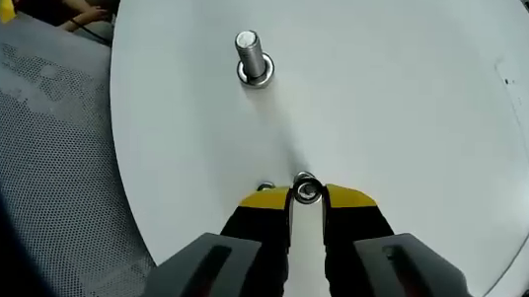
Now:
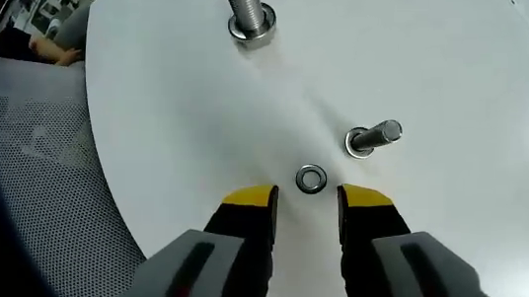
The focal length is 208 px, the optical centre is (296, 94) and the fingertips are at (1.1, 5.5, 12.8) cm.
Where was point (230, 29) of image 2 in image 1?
[238, 70]
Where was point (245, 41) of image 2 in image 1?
[247, 84]
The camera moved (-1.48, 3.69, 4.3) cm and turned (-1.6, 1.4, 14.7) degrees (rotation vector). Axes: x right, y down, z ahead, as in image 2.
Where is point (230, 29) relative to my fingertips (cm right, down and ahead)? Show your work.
In image 1: (238, 70)
Lens distortion: too large to triangulate
Estimated depth ≈ 15.4 cm
Right of the camera ≈ -5.3 cm
Down from the camera ≈ -5.2 cm
From the fingertips = (right, down, depth) - fingertips = (-5.3, -5.2, 15.4) - (1.1, 5.5, 12.8) = (-6.4, -10.7, 2.6) cm
Between the fingers? no
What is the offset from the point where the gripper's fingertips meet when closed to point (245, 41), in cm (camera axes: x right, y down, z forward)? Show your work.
In image 1: (247, 84)
Lens distortion: small
Corrected for the turn = (247, 84) rotated by (1.6, -1.4, -14.7) degrees = (240, 92)
Shift in y = 92 - 41 = 51 px
Pixels from centre = 92 - 94 = -2 px
Depth = (focal length × move down - pixels from centre × move ahead) / shift = (208 × 3.69 - (-2) × 4.3) / 51 = (767.52 - (-8.6)) / 51 = 776.12 / 51 = 15.2 cm
Right of the camera ≈ -3.9 cm
Down from the camera ≈ -4.0 cm
From the fingertips = (right, down, depth) - fingertips = (-3.9, -4.0, 15.2) - (1.1, 5.5, 12.8) = (-5.0, -9.5, 2.4) cm
Between the fingers? no
